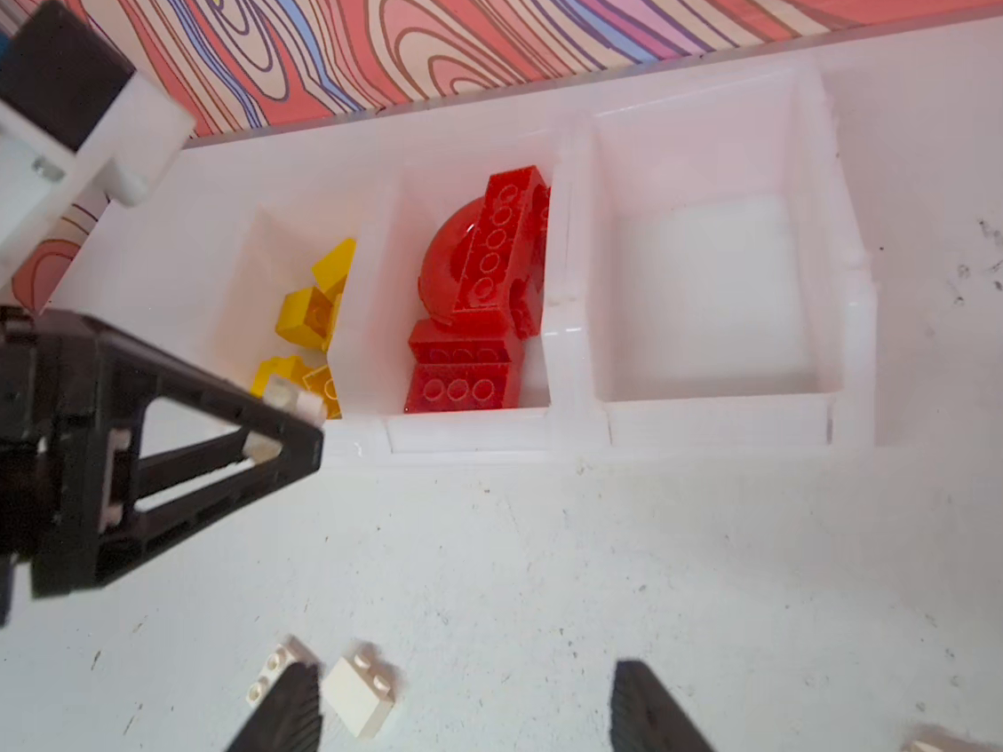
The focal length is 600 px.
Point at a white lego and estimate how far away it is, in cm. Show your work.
Pixel: (356, 691)
Opposite edges: (336, 663), (383, 719)
Apparent span = sqrt((383 - 336)**2 + (719 - 663)**2) = 73 px
Real span ~ 3.5 cm
Distance = focal length * real span / apparent span = 600 * 3.5 / 73 = 28.8 cm
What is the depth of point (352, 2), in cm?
53.1
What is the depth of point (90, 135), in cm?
16.4
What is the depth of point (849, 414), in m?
0.244
